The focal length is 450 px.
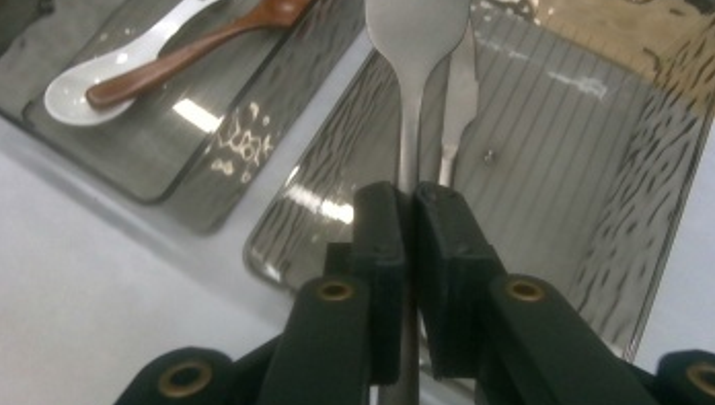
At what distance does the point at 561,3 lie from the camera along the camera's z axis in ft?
0.965

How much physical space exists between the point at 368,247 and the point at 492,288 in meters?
0.022

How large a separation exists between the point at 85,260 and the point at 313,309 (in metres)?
0.242

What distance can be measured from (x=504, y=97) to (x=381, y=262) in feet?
0.784

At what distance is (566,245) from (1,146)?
1.142 feet

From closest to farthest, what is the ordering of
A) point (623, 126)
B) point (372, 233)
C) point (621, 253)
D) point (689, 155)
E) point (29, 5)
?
1. point (372, 233)
2. point (689, 155)
3. point (621, 253)
4. point (29, 5)
5. point (623, 126)

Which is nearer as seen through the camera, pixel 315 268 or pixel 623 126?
pixel 315 268

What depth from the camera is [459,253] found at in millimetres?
77

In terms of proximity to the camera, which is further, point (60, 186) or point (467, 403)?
point (60, 186)

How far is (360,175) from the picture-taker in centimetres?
27.0

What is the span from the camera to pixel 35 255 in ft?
0.849

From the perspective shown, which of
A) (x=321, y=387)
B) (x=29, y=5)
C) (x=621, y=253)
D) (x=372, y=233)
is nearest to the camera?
(x=321, y=387)

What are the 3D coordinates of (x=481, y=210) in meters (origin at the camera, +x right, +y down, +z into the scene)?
(0.074, 0.005, 0.265)

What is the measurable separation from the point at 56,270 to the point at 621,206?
32.1cm

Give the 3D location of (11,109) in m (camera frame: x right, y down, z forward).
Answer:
(-0.219, -0.059, 0.282)

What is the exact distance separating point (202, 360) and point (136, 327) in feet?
0.713

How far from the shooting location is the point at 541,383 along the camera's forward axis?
0.178ft

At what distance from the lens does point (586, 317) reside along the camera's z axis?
0.224 meters

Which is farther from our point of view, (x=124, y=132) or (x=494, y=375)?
(x=124, y=132)

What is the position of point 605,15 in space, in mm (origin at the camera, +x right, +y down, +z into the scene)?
(164, -123, 286)

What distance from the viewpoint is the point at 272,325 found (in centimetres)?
25.0

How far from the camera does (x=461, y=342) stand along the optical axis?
3.07 inches

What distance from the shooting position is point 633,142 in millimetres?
273
